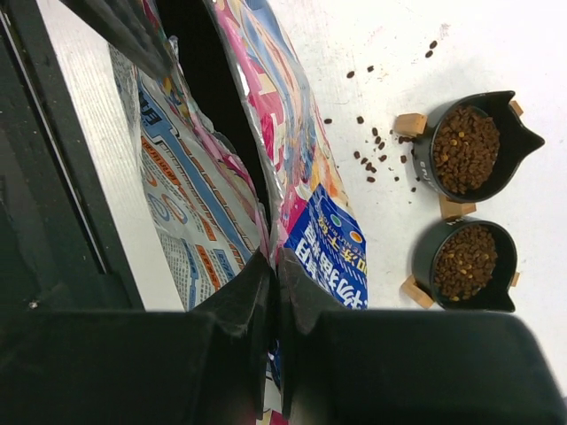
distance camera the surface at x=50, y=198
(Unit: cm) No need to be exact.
The surface at x=50, y=198 sits about 37 cm away.
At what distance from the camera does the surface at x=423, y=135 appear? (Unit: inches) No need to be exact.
Approximately 16 in.
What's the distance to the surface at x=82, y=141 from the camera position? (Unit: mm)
The surface at x=82, y=141 sits about 371 mm away.
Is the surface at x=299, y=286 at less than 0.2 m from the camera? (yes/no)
Yes.
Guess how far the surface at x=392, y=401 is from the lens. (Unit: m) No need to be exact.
Depth: 0.03 m.
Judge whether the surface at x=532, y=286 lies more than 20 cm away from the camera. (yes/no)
Yes.
